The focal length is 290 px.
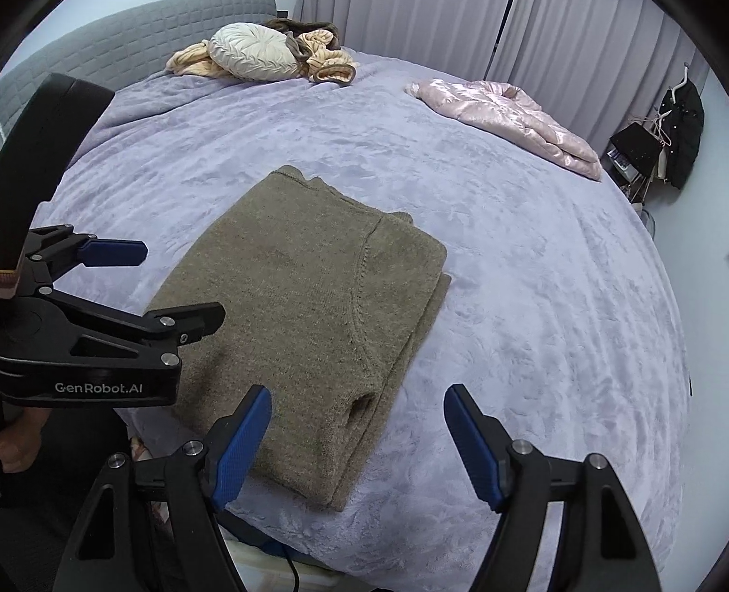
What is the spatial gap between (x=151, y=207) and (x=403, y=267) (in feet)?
1.058

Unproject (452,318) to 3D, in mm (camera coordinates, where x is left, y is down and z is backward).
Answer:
(-82, 20, -261)

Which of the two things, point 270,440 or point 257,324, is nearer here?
point 270,440

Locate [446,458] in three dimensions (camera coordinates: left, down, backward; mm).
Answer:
(-65, 124, -192)

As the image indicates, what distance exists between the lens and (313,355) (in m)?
0.191

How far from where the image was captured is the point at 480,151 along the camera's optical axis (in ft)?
1.611

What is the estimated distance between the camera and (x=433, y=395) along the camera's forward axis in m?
0.220

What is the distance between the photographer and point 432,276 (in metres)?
0.258

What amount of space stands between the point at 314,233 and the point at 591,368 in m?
0.316

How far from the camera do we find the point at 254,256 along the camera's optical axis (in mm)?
233

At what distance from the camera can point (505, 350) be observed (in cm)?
24.6

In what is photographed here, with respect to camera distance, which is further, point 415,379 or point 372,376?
point 415,379

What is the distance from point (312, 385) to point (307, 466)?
0.054 metres

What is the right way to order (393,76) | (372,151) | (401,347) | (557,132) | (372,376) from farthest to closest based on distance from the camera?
(393,76)
(557,132)
(372,151)
(401,347)
(372,376)

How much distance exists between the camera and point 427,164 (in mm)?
420

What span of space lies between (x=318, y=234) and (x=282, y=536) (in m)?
0.262

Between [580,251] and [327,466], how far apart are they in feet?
1.494

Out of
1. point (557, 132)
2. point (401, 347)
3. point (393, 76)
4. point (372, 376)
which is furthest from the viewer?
point (393, 76)

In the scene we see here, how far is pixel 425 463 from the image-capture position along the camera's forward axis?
0.189m

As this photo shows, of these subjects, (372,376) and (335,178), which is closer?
(372,376)

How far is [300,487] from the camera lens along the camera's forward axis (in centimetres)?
14.2

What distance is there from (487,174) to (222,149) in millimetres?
442

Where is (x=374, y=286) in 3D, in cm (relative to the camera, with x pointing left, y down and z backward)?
(-0.8, -0.8, -23.8)
